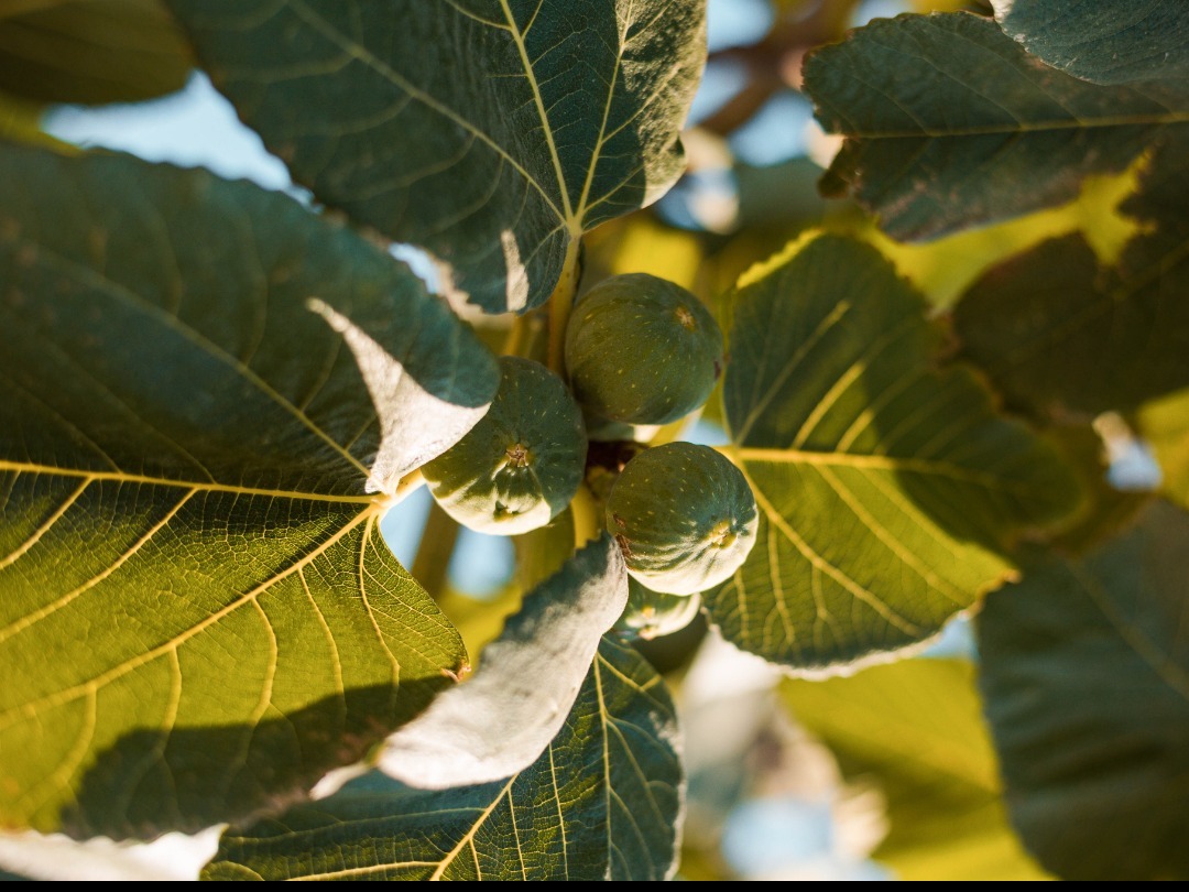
Prompt: What distance separates the yellow-green leaf located at (x=865, y=464) from the lobed leaf located at (x=510, y=816)?
Response: around 14.3 cm

Prompt: Estimate how far from the lens the lobed leaf located at (x=510, y=816) is.
Response: around 29.7 cm

